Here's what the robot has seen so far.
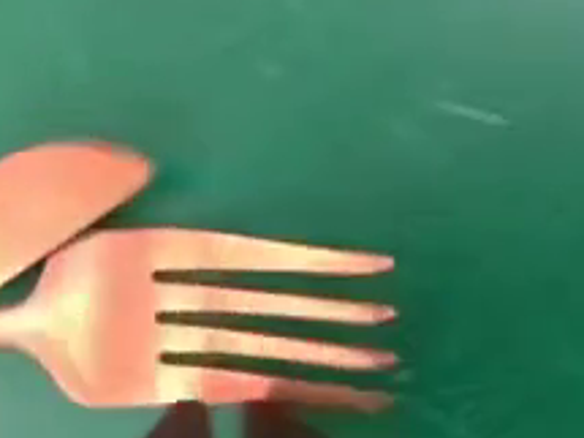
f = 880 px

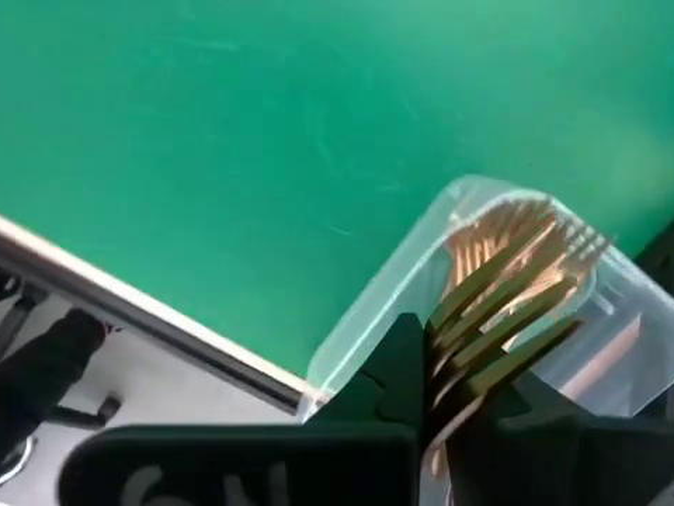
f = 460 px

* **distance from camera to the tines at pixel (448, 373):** 8 cm
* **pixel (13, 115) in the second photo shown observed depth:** 25 cm
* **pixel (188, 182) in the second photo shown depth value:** 26 cm
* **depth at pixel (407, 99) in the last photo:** 24 cm
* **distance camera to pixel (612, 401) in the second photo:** 24 cm
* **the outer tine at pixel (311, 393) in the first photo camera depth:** 11 cm
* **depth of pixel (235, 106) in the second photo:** 25 cm
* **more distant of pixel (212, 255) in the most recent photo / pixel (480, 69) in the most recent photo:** pixel (212, 255) in the most recent photo
